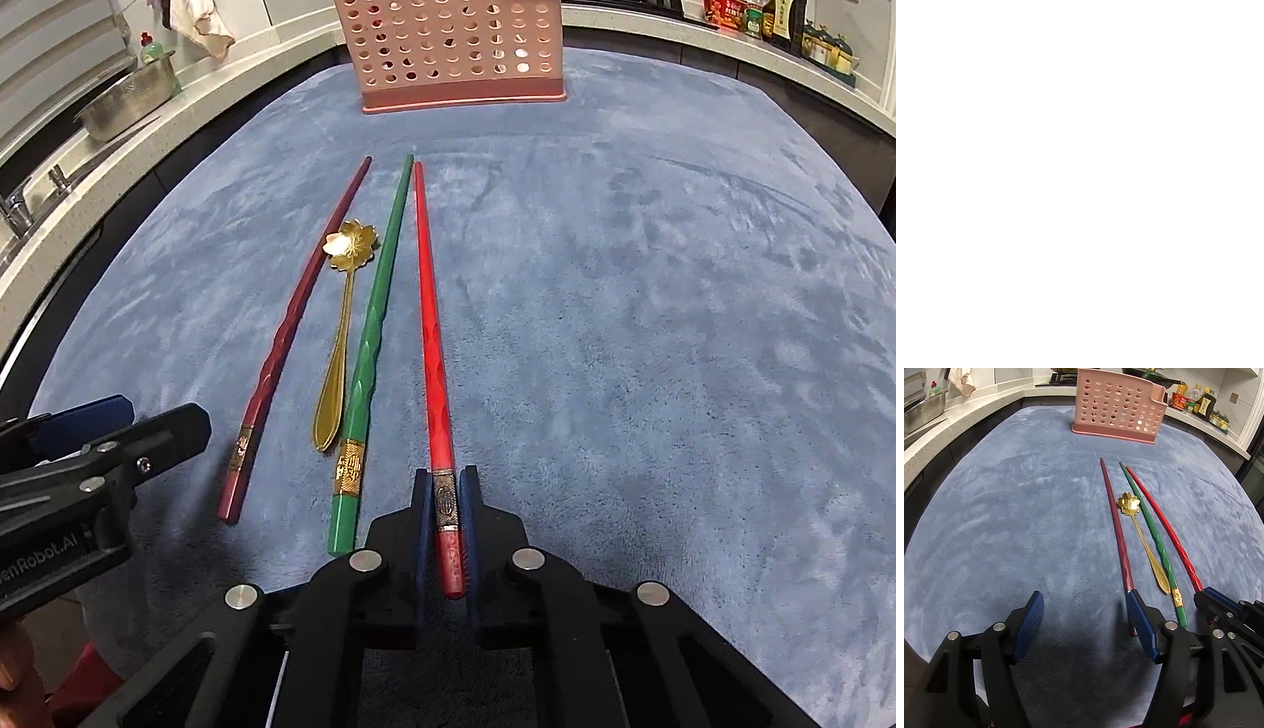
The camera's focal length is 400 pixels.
est. distance the blue mat at (672, 335) to the bright red chopstick at (429, 309) - 9.9 centimeters.
3D dist the surface at (544, 504) to the surface at (155, 452) - 12.4 centimeters.
closer: the blue mat at (672, 335) or the surface at (569, 100) - The blue mat at (672, 335).
straight-line distance the surface at (555, 206) to the surface at (192, 319) - 20.8 centimeters.
the surface at (544, 504) observed depth - 11.7 centimeters.
depth order the surface at (351, 340) vs the surface at (192, 319) - farther - The surface at (192, 319).
depth reading for the bright red chopstick at (429, 309) - 16.3 centimeters.
